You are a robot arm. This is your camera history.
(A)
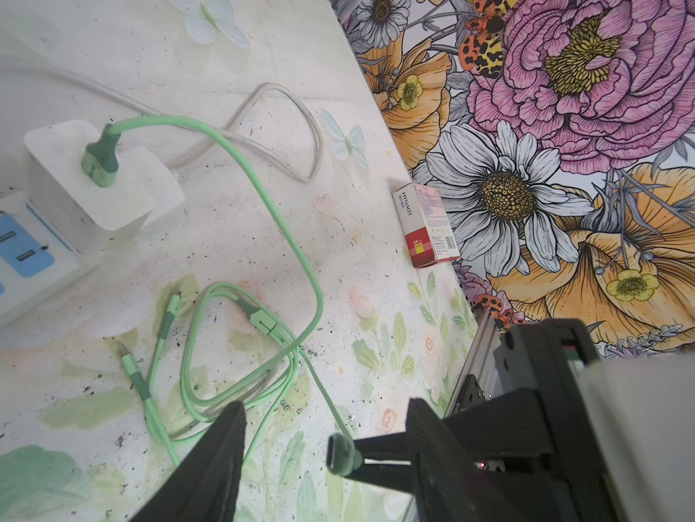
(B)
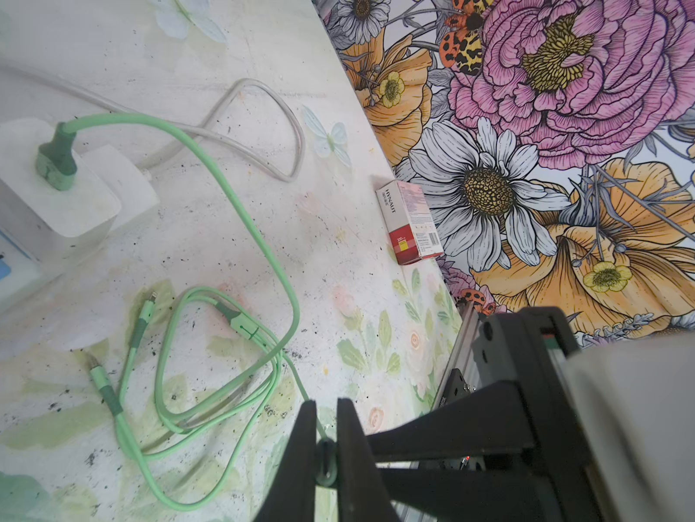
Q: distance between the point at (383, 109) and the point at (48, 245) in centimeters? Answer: 67.2 centimeters
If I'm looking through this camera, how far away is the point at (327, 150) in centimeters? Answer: The camera is 45.4 centimeters from the point at (327, 150).
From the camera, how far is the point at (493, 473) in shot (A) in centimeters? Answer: Approximately 11.4 centimeters.
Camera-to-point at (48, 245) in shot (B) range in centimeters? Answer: It's about 13.5 centimeters away.
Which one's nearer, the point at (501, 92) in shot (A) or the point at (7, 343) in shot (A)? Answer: The nearer one is the point at (7, 343) in shot (A).
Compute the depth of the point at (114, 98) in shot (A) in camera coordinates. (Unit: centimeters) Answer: I'd estimate 23.4 centimeters.
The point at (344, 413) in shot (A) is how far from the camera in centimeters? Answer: Approximately 31.9 centimeters.
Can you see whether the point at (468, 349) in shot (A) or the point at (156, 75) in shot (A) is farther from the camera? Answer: Probably the point at (468, 349) in shot (A).
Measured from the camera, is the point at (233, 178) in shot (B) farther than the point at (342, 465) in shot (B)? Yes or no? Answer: Yes.
